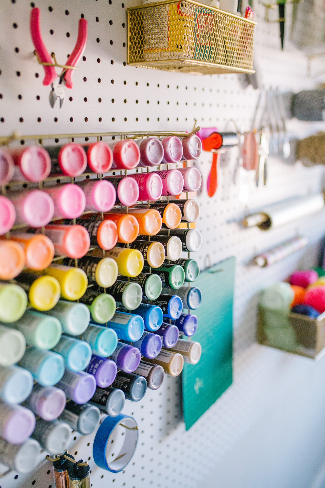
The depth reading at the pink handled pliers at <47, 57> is 69 cm.
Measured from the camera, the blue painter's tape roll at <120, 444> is 93 cm away.
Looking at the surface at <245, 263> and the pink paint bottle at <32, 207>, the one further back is the surface at <245, 263>.
